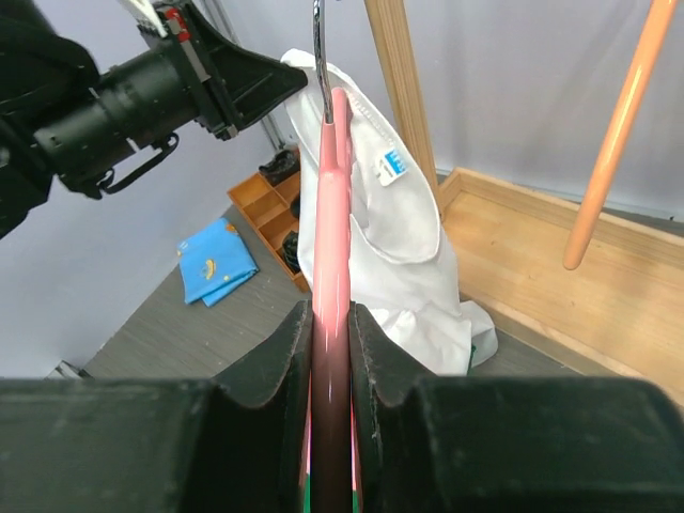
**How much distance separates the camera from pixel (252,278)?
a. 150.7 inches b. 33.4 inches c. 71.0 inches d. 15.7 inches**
b

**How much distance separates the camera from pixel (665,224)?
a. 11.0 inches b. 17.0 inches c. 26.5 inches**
c

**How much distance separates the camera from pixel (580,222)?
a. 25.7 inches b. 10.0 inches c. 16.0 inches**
b

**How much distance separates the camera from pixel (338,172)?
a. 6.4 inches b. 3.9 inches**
a

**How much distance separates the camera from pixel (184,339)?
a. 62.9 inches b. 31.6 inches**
b

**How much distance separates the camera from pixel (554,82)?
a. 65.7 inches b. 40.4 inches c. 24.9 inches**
c

